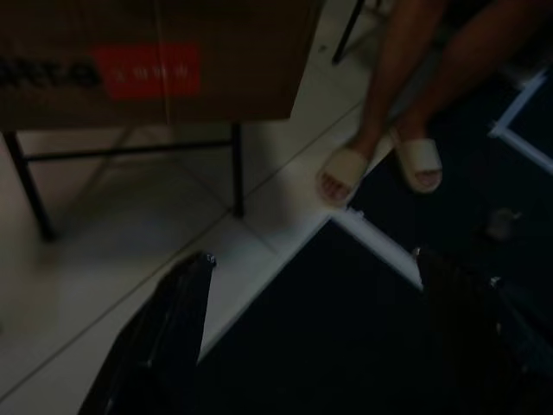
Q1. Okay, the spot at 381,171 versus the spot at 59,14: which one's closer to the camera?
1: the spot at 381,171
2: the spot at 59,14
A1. 2

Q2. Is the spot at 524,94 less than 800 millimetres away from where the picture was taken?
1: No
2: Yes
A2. 1

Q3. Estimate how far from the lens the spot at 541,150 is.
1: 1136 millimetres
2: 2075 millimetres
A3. 1

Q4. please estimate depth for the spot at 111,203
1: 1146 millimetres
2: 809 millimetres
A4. 2

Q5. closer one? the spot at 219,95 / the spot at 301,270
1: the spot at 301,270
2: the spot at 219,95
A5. 2

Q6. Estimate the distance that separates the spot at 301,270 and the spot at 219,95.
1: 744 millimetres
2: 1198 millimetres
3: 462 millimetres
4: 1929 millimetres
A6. 3

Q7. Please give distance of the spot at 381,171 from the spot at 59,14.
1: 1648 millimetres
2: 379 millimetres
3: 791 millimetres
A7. 3

